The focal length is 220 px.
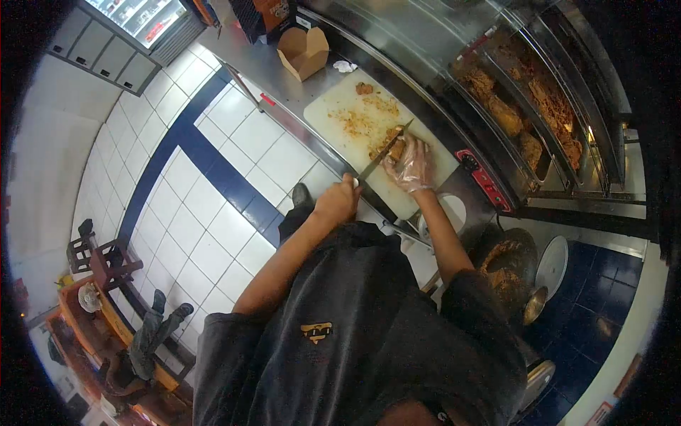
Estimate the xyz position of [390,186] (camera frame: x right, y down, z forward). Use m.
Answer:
(0.124, -0.064, 0.543)

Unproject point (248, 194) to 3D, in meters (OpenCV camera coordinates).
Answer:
(-0.605, -0.112, 1.333)

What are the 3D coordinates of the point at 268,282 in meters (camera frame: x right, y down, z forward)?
(-0.123, 0.117, 0.337)

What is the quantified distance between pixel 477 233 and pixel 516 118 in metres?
0.400

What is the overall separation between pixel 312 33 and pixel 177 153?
4.539ft

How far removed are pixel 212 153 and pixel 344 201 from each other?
4.280 feet

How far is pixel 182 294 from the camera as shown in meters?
1.348

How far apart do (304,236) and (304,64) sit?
1.604 feet

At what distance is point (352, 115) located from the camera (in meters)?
0.526

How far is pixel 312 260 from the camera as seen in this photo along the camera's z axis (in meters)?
0.382

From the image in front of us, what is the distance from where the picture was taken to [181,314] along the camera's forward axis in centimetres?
132.4

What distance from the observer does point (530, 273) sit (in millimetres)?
550

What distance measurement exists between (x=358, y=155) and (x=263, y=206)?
0.991 m

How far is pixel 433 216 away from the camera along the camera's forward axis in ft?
1.543

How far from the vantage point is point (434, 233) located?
46.5 cm

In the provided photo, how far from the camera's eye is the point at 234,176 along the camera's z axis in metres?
1.323

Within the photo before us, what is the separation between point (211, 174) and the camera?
1297 mm

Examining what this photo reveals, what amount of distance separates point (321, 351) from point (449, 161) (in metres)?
0.548
